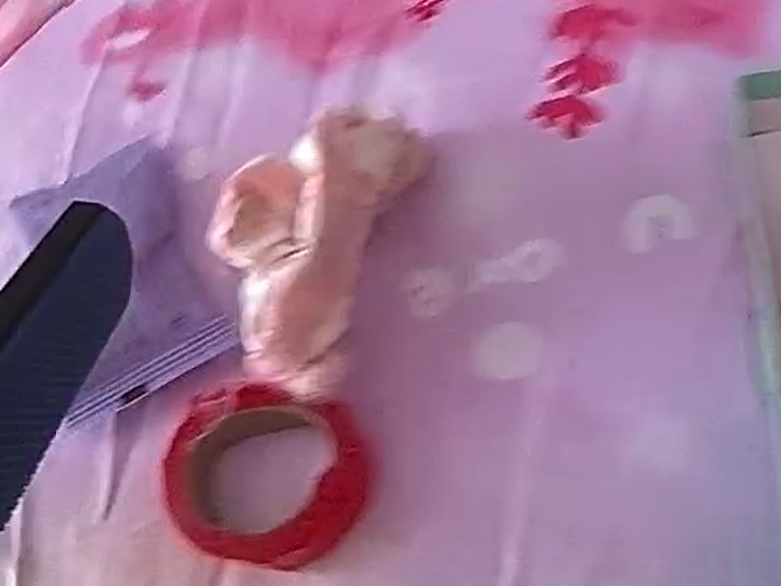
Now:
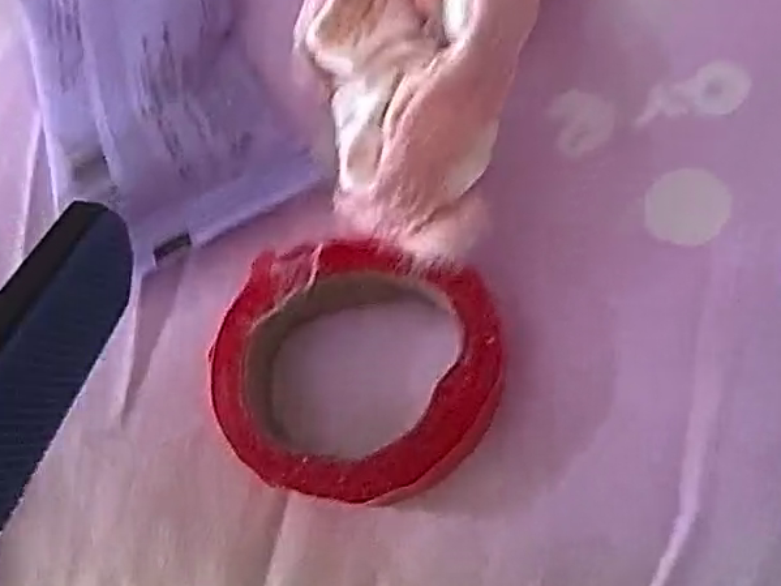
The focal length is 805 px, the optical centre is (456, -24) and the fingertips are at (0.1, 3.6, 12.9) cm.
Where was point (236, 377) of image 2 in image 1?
[182, 481]
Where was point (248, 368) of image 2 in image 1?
[190, 475]
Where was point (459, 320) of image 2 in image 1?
[332, 436]
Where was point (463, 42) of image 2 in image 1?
[310, 248]
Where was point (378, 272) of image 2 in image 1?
[275, 405]
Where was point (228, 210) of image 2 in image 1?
[172, 367]
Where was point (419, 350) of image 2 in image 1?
[305, 459]
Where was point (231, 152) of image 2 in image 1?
[171, 326]
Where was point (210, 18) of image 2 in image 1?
[154, 227]
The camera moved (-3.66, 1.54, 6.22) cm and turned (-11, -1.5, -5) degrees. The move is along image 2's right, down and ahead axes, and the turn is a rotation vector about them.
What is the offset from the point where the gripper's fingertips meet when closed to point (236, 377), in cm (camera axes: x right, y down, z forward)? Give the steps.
Match in image 1: (182, 481)
Lens distortion: too large to triangulate
Estimated depth ≈ 13.4 cm
Right of the camera ≈ -4.1 cm
Down from the camera ≈ 7.6 cm
From the fingertips = (right, down, depth) - fingertips = (-4.1, 7.6, 13.4) - (0.1, 3.6, 12.9) = (-4.2, 4.0, 0.5) cm
Between the fingers? no
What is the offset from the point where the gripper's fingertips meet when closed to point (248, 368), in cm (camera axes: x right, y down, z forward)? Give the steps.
Match in image 1: (190, 475)
Lens distortion: too large to triangulate
Estimated depth ≈ 13.7 cm
Right of the camera ≈ -4.0 cm
Down from the camera ≈ 7.5 cm
From the fingertips = (right, down, depth) - fingertips = (-4.0, 7.5, 13.7) - (0.1, 3.6, 12.9) = (-4.1, 3.9, 0.8) cm
Between the fingers? no
